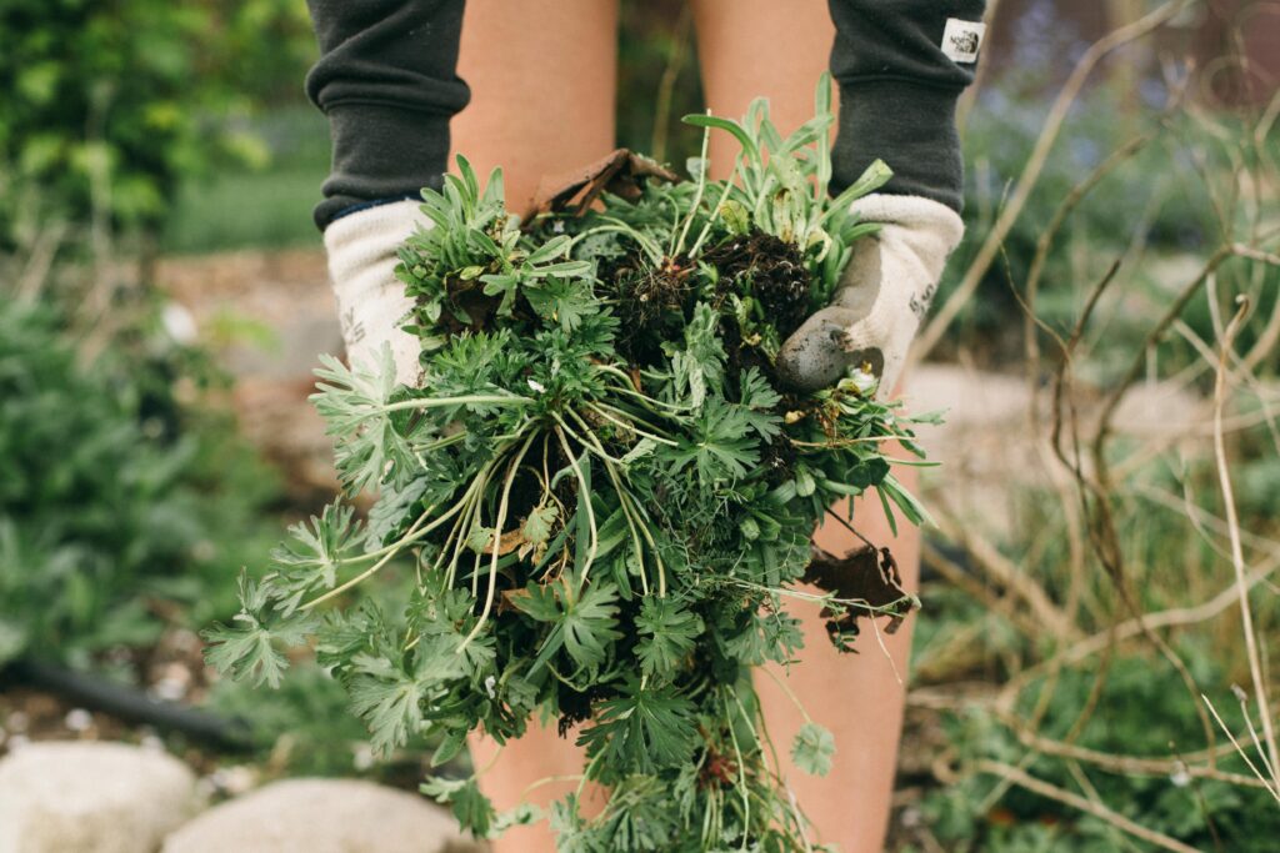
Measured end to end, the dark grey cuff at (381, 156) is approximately 0.097m.
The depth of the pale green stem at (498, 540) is 0.929m.
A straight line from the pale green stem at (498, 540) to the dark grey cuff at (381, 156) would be 0.275m long.
